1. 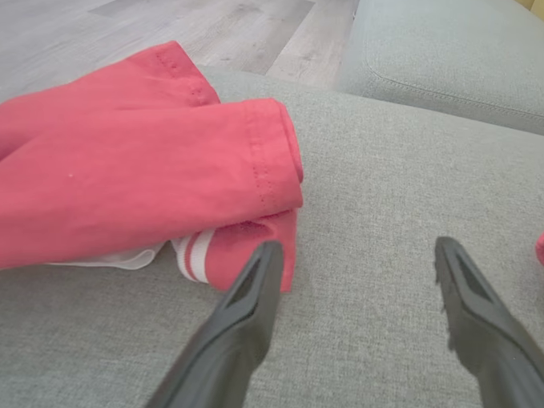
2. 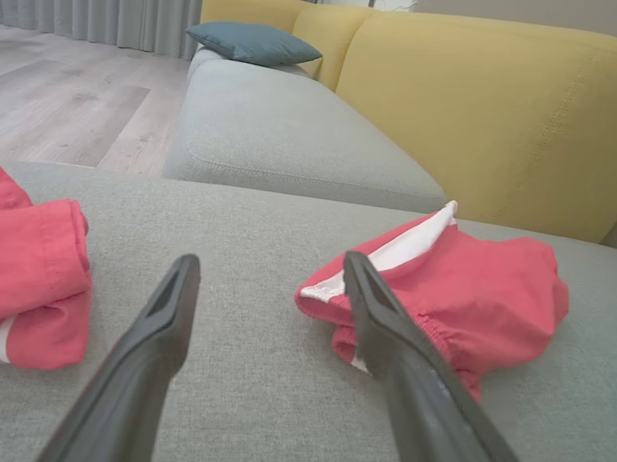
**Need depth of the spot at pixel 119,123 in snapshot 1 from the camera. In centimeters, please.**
19.3 cm

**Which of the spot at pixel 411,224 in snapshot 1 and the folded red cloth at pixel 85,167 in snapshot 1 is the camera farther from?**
the spot at pixel 411,224 in snapshot 1

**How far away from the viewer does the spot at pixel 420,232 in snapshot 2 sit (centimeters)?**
38.3 cm

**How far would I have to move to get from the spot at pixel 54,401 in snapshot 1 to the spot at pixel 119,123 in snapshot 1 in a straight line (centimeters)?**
11.6 cm

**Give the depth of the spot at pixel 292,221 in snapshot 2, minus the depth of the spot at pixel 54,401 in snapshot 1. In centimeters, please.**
24.6 cm

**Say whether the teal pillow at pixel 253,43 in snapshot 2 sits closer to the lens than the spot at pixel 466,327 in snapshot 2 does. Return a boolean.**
false

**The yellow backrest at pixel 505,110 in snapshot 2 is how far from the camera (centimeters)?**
73.9 cm

